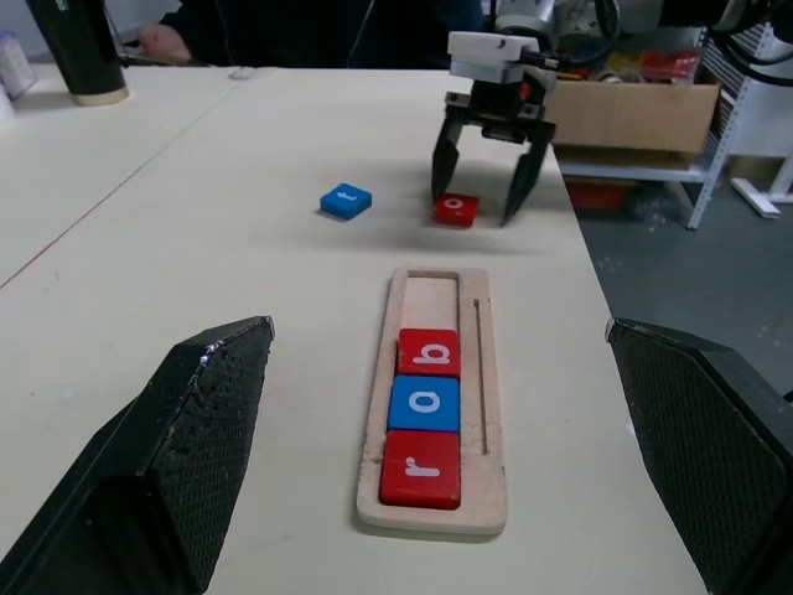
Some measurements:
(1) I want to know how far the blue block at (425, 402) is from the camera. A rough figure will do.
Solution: 23 centimeters
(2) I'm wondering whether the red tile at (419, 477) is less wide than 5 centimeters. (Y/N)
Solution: Y
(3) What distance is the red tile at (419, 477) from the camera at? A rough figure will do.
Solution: 20 centimeters
